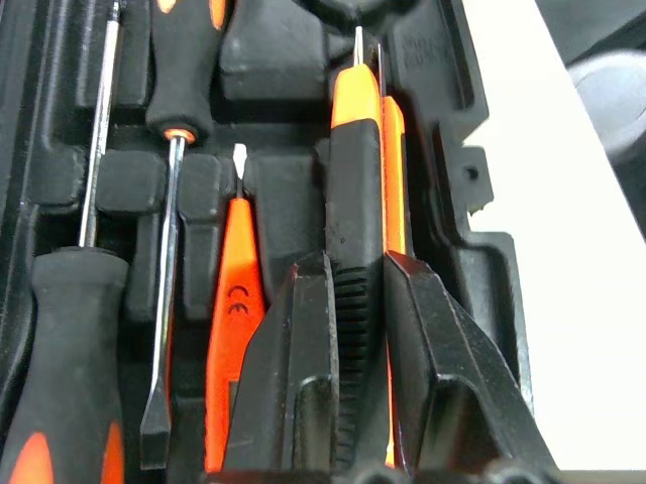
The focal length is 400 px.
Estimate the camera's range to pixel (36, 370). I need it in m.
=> Roughly 0.091 m.
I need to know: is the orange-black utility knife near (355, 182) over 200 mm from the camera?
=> No.
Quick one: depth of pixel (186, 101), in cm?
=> Roughly 11.9 cm.
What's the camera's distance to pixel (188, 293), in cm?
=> Roughly 10.8 cm.
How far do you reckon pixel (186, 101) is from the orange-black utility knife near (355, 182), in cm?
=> Roughly 5.9 cm.
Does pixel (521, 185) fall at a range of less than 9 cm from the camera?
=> No.
